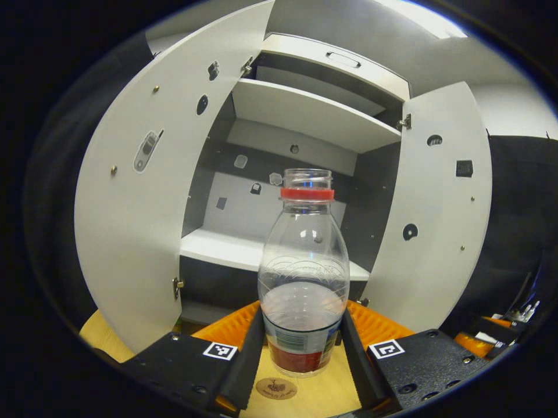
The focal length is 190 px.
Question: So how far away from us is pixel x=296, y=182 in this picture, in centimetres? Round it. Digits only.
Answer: 10

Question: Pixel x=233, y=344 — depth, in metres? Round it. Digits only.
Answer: 0.07

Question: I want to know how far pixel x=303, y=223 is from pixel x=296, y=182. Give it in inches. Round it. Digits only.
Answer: 1

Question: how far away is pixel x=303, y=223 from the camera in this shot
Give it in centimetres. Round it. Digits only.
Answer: 10

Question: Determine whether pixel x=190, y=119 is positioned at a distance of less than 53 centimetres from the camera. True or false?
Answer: true

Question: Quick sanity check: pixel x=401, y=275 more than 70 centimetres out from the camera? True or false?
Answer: false

